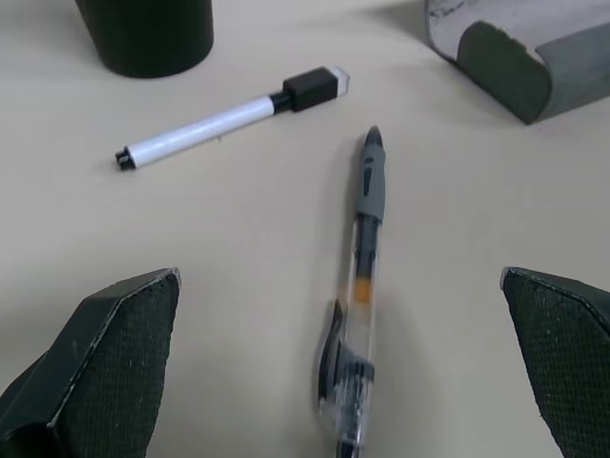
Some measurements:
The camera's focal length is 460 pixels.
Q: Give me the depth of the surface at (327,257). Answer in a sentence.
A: From the look of it, the surface at (327,257) is 16.5 cm from the camera.
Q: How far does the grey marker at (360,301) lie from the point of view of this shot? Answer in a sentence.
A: Relative to the camera, the grey marker at (360,301) sits at a depth of 14.9 cm.
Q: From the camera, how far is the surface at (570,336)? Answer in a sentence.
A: Seen from the camera, the surface at (570,336) lies at a depth of 7.7 cm.
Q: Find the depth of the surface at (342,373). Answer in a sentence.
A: From the look of it, the surface at (342,373) is 13.1 cm from the camera.
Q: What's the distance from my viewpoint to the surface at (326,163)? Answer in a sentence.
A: From where the picture was taken, the surface at (326,163) is about 19.6 cm away.
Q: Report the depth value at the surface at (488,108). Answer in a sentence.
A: The surface at (488,108) appears at a camera distance of 22.4 cm.
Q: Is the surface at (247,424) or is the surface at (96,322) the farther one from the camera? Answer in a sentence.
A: Between the surface at (247,424) and the surface at (96,322), the more distant from the lens is the surface at (247,424).
